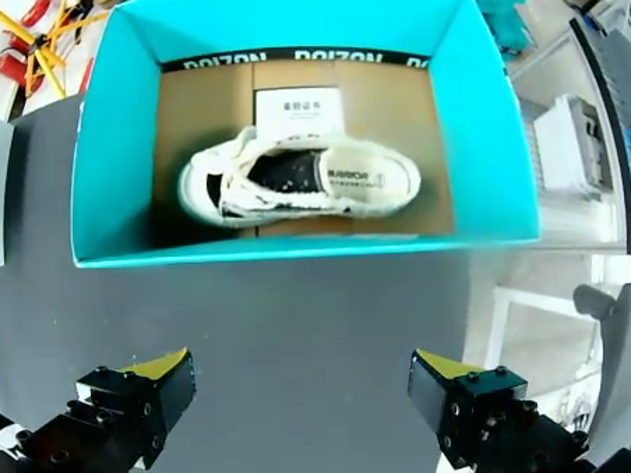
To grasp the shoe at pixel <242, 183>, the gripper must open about 7.5 centimeters.
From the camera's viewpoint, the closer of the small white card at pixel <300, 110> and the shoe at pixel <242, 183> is the shoe.
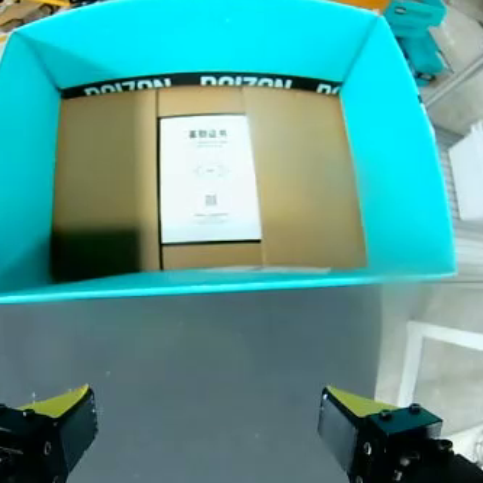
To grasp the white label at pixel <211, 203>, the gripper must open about 11.2 centimeters.
